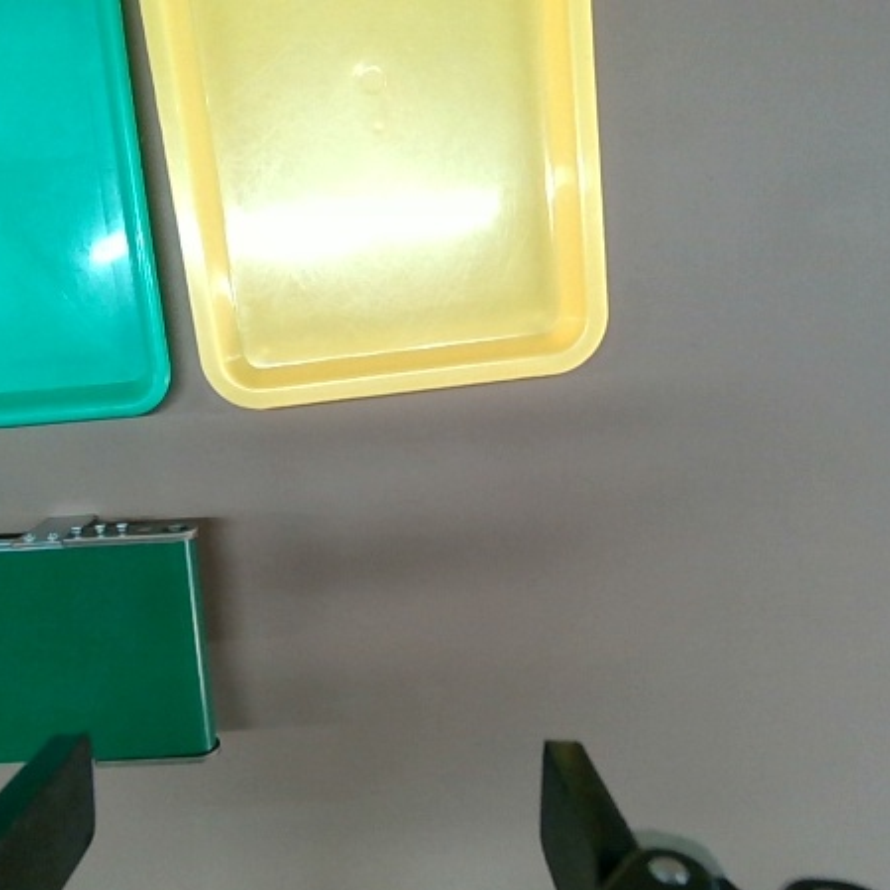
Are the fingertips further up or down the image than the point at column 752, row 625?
down

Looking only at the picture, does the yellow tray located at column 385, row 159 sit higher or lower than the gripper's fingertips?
higher

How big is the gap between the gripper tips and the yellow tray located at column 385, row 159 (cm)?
approx 42.3 cm

